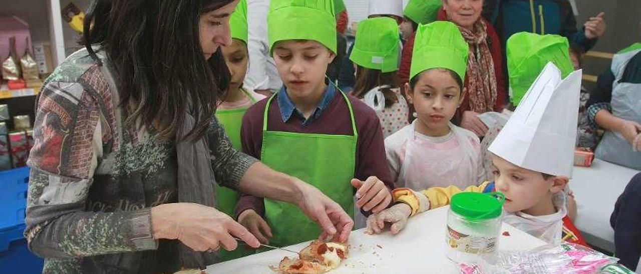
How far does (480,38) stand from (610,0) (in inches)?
72.7

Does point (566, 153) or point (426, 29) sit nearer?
point (566, 153)

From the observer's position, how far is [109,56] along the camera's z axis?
34.8 inches

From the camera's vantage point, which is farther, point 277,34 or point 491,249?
point 277,34

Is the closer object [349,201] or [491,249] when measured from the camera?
[491,249]

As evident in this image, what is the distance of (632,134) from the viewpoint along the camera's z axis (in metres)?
2.17

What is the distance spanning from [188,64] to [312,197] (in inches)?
16.7

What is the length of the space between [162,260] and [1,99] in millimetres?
1871

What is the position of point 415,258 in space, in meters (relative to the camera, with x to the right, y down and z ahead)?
(0.20, 0.26, 1.05)

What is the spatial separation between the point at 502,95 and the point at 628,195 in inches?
32.7

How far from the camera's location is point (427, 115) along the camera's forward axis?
5.66 feet

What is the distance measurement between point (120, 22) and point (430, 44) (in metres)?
1.18

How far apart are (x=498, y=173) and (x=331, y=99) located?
1.73 ft

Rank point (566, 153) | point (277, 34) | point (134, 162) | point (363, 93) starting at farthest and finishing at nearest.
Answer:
point (363, 93) → point (277, 34) → point (566, 153) → point (134, 162)

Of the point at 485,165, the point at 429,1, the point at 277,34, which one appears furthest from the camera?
the point at 429,1

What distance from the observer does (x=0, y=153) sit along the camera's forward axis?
2.28 m

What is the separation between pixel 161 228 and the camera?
0.84 m

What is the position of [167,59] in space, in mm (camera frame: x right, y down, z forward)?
(-272, -137, 879)

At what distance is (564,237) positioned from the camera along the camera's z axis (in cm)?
134

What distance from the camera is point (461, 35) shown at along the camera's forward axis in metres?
1.97

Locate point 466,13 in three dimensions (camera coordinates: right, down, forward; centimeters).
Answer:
(66, -56, 224)

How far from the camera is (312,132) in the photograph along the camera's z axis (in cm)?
148

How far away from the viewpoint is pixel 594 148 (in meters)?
2.44
